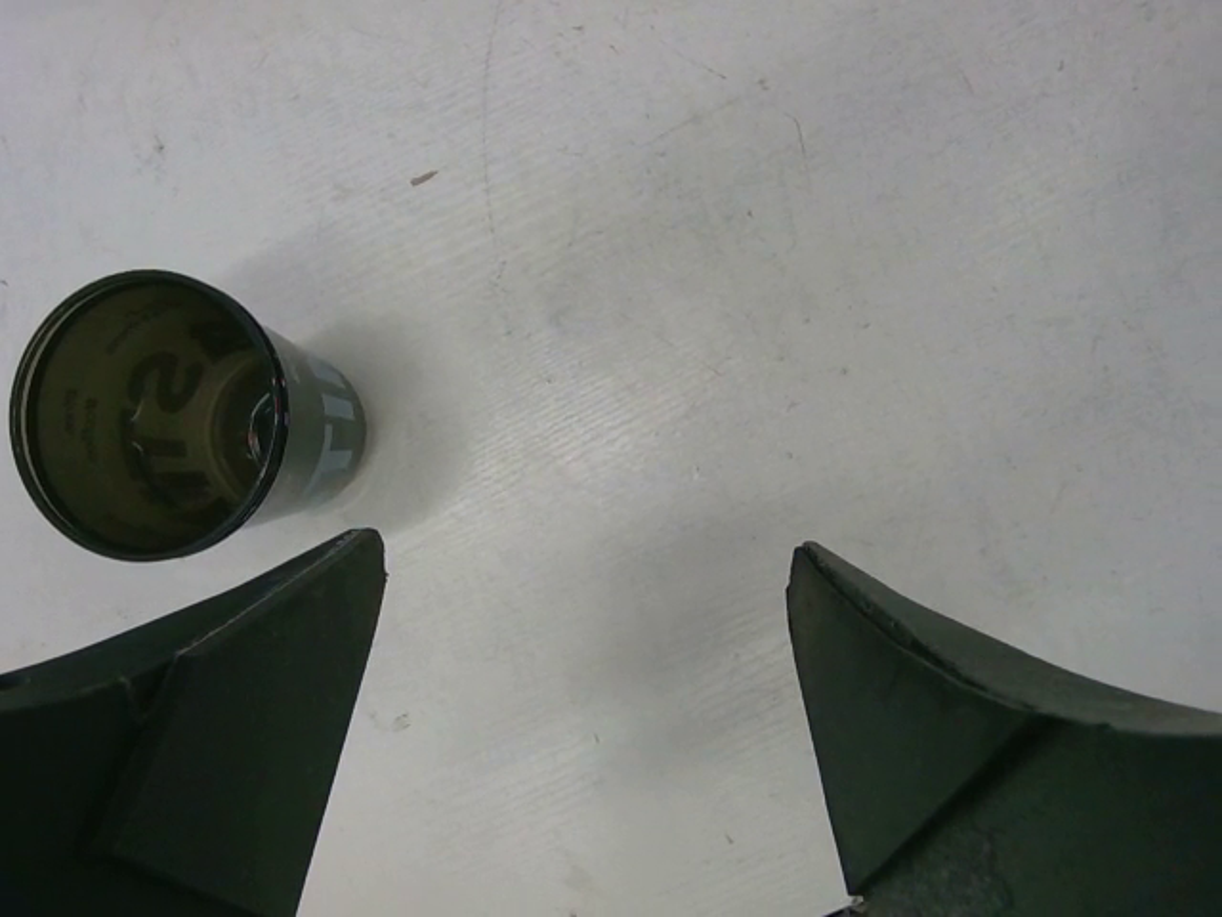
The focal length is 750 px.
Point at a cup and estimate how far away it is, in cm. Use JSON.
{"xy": [172, 425], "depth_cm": 28.7}
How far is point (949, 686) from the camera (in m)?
0.078
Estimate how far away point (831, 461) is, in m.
0.299
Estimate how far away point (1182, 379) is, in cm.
28.5
